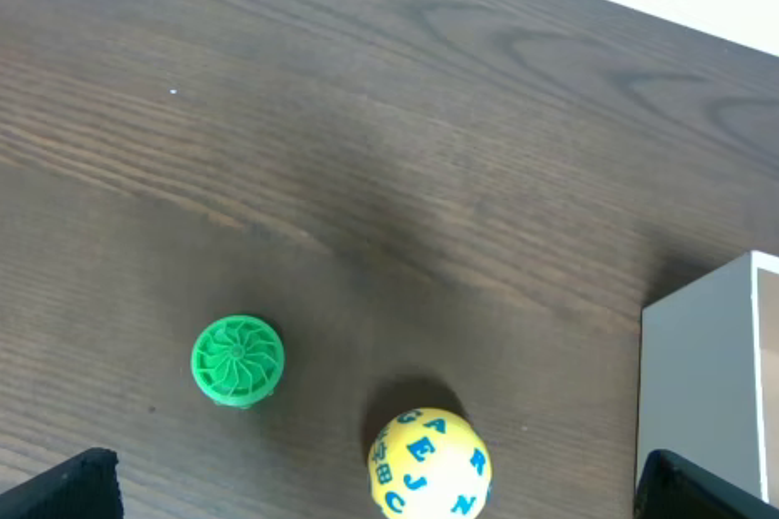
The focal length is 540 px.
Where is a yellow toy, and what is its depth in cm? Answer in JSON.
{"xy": [431, 471], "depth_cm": 26.4}
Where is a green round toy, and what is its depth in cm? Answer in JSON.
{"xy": [239, 352], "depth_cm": 30.8}
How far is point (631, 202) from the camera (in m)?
0.43
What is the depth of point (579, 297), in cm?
39.2
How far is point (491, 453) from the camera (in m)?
0.34
